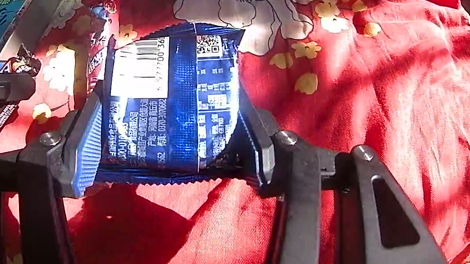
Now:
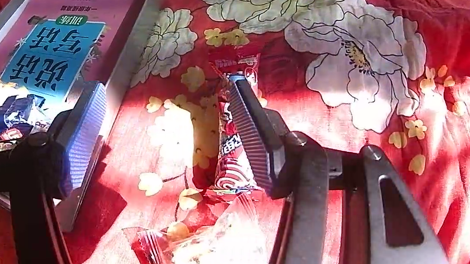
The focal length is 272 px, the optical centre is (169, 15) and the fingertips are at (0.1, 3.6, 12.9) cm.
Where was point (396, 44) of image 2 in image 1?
out of view
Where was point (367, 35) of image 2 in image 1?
out of view
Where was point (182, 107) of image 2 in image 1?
[69, 48]
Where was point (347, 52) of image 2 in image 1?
out of view
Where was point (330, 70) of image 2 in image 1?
[199, 0]
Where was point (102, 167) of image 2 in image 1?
[9, 105]
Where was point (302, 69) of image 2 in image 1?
[171, 3]
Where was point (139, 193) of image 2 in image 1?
[32, 121]
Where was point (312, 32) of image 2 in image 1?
out of view
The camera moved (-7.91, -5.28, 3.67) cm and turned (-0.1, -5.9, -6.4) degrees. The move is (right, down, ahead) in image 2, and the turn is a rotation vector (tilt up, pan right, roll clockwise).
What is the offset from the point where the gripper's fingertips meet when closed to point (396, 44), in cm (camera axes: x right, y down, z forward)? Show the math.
Match in image 1: out of view, so can't triangulate
Depth ~ 17.8 cm
Right of the camera ~ 20.2 cm
Down from the camera ~ 2.6 cm
Offset = (right, down, depth) - fingertips = (20.2, 2.6, 17.8) - (0.1, 3.6, 12.9) = (20.1, -1.0, 4.9) cm
Between the fingers? no
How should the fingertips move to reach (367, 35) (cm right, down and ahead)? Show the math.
Match in image 1: out of view, so can't triangulate
Depth ~ 19.4 cm
Right of the camera ~ 17.5 cm
Down from the camera ~ 1.7 cm
Offset = (right, down, depth) - fingertips = (17.5, 1.7, 19.4) - (0.1, 3.6, 12.9) = (17.4, -1.9, 6.5) cm
Between the fingers? no
